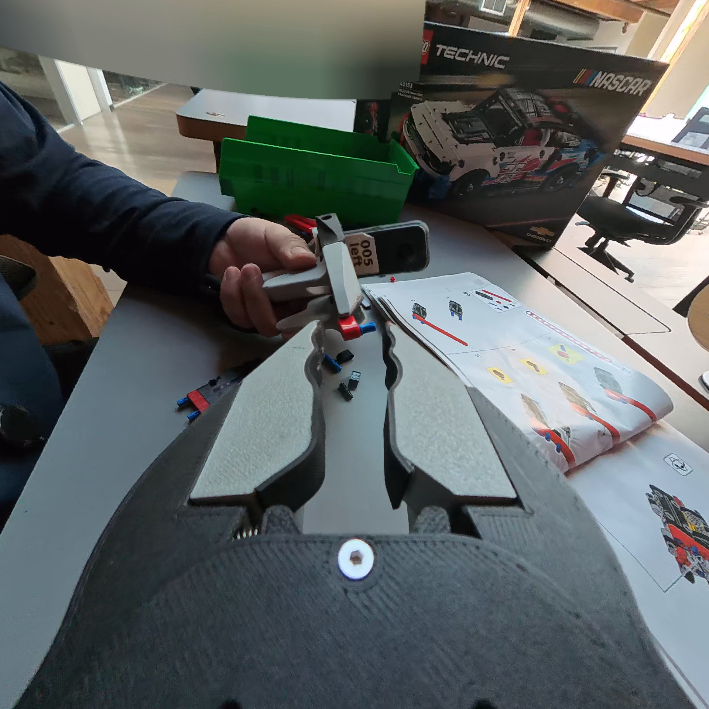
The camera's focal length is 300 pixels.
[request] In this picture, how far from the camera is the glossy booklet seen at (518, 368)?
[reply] about 28.5 cm
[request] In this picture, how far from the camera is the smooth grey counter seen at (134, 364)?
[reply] about 24.5 cm
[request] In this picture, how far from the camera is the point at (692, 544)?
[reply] about 20.2 cm
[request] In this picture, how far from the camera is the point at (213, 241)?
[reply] about 27.2 cm
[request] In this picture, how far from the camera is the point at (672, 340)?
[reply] about 40.5 cm
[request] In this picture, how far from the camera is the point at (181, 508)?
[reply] about 6.1 cm
